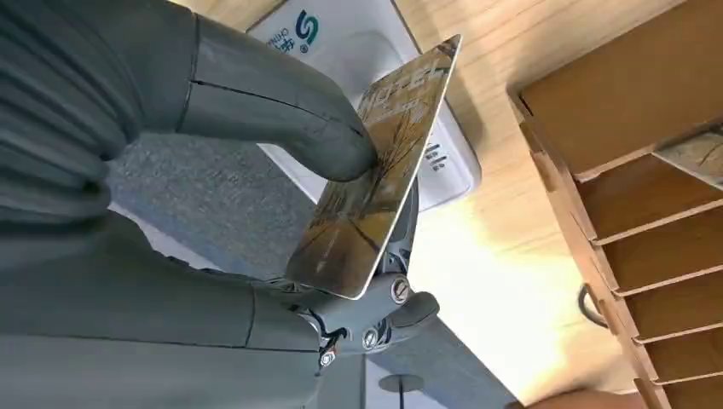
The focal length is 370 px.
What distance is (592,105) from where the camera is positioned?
14.6 cm

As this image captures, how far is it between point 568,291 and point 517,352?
108mm

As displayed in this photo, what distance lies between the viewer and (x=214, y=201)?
4.100 feet

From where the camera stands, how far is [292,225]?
1325 millimetres

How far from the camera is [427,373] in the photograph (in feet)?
7.015

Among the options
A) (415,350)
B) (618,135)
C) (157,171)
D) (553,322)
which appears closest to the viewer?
(618,135)

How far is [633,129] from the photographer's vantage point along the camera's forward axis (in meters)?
0.127

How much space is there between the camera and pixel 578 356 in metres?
0.377

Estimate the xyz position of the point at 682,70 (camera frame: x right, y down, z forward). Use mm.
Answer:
(114, -49, 130)

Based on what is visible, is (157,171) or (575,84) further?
(157,171)

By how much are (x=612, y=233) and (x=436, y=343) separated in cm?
191.4

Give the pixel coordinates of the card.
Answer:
[380,170]

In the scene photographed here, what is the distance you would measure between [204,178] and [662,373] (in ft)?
3.990

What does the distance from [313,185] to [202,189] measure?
44.68 inches

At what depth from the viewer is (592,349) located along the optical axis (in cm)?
36.6

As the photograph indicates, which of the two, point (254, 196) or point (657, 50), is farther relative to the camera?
point (254, 196)

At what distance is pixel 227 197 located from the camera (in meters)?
1.235

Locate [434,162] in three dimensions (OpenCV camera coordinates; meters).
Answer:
(0.035, -0.022, 0.179)
